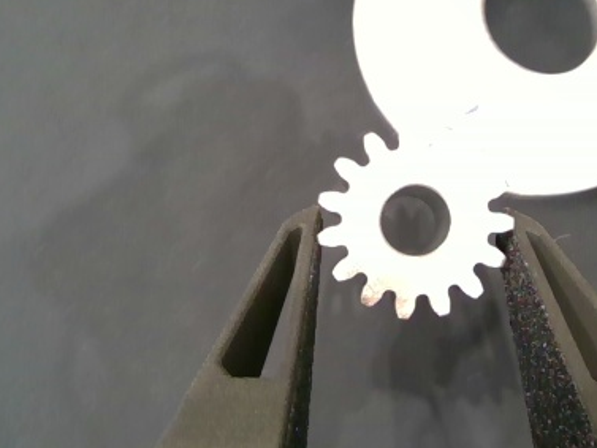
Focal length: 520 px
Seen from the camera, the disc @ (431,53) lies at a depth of 20.2 cm.
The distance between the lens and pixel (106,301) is 20.7 cm.
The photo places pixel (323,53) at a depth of 21.2 cm.
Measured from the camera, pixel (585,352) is 8.3 cm away.
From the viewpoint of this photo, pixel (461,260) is 10.4 cm away.
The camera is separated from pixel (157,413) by 19.8 cm.
